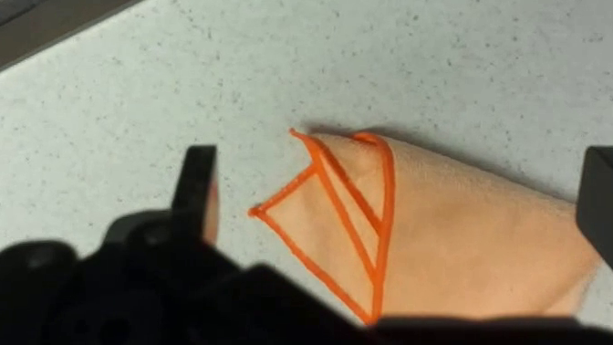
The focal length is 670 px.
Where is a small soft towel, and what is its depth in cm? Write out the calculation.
Position in the image: (429, 240)
Endpoints: (276, 195), (580, 300)
Size in pixels = sqrt((580 - 276)^2 + (300 - 195)^2) = 322 px
True size: about 18.8 cm
Depth = focal length * true size / size in pixels = 670 * 18.8 / 322 = 39.1 cm
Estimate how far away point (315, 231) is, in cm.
39.6
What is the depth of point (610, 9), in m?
0.332
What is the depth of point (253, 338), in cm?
8.5
